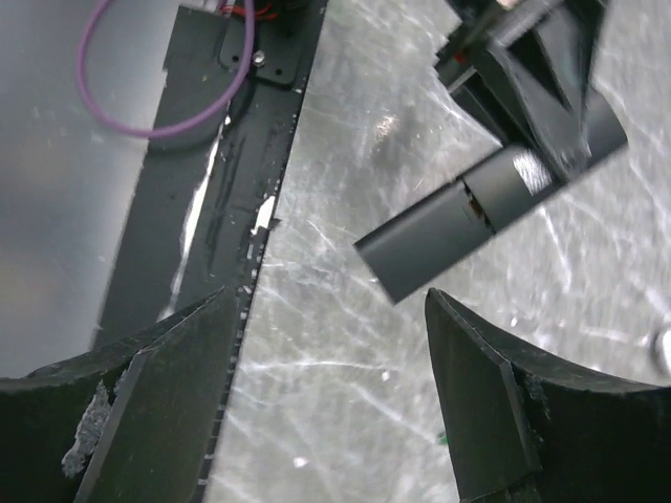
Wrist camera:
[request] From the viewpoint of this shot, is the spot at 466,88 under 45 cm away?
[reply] Yes.
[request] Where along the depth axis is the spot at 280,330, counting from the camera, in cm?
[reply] Close to 36.9 cm.
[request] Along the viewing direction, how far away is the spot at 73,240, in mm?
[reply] I'd estimate 340 mm.
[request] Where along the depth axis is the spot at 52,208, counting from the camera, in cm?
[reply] I'd say 33.9 cm.
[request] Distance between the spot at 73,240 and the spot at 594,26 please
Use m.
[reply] My estimate is 0.389 m.
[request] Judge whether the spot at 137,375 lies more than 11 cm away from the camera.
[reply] No.
